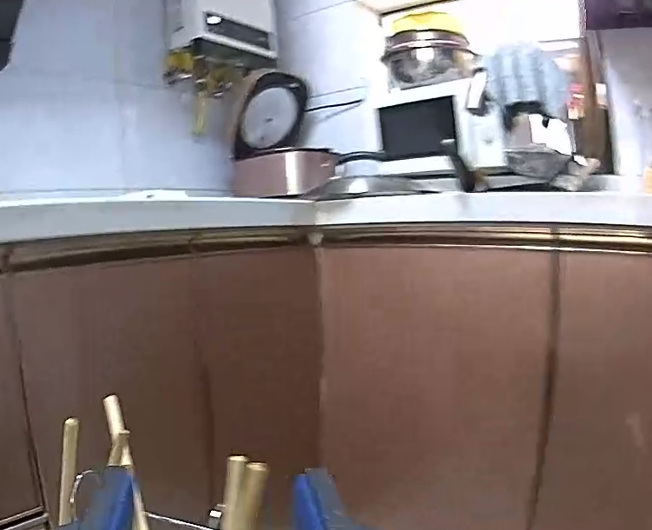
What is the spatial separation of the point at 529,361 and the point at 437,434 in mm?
215

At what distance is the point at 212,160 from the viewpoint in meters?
1.55

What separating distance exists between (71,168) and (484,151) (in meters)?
1.01

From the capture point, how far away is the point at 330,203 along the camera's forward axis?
3.239ft

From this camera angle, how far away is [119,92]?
1.28 metres

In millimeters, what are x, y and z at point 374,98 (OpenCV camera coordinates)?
(157, -492, 1538)

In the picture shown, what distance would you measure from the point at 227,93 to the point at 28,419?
1228 mm

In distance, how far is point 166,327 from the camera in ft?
2.36

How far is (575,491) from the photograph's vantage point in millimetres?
752

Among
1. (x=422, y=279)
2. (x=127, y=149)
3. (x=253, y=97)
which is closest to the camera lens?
(x=422, y=279)

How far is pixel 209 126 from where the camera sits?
152.8 centimetres

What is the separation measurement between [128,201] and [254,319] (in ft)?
1.01

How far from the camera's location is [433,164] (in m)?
1.41

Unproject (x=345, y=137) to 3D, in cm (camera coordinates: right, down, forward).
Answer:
(6.7, -38.4, 159.6)

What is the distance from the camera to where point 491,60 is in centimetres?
108.5

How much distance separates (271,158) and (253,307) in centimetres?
64.4

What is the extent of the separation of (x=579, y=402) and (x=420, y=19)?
1116 mm

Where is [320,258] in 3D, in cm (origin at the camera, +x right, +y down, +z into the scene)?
(-0.9, -1.2, 101.1)

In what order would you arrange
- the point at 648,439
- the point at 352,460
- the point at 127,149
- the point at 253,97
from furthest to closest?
the point at 253,97
the point at 127,149
the point at 352,460
the point at 648,439

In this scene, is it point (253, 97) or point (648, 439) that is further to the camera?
point (253, 97)

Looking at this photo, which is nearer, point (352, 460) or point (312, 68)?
point (352, 460)

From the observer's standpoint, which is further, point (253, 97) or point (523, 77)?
point (253, 97)

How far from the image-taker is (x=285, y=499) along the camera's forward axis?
37.22 inches
